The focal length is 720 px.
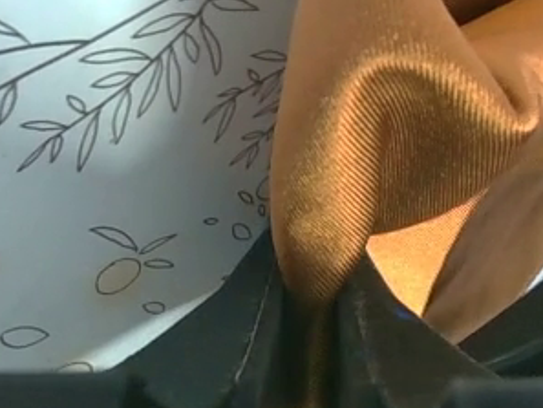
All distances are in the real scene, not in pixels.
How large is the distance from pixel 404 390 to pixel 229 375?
1.9 cm

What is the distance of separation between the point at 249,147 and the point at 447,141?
3.5cm

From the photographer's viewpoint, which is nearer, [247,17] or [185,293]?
[247,17]

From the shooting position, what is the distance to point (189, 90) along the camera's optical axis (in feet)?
0.365

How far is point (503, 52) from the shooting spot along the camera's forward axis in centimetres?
12.7

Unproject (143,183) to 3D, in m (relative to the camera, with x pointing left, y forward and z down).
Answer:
(0.020, 0.117, -0.003)

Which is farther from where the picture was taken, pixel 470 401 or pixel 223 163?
pixel 223 163

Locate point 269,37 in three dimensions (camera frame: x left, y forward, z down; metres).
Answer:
(0.000, 0.115, -0.027)

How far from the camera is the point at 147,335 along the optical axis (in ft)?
0.466

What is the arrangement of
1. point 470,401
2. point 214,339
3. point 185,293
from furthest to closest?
1. point 185,293
2. point 214,339
3. point 470,401

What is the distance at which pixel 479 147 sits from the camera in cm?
12.0

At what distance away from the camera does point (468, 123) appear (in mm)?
116

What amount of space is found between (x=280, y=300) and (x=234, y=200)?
2.6cm

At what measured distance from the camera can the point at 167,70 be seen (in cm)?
10.6

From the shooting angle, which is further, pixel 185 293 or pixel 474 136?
pixel 185 293

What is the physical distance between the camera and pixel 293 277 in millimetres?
120

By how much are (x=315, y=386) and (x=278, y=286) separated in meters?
0.027

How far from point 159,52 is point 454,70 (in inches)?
1.75

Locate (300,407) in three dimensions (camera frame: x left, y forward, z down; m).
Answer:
(-0.006, 0.136, 0.038)

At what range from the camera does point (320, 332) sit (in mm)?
124

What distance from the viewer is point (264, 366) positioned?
0.088m

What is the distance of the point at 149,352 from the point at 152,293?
0.047 meters

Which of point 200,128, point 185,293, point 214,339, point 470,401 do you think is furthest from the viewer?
point 185,293
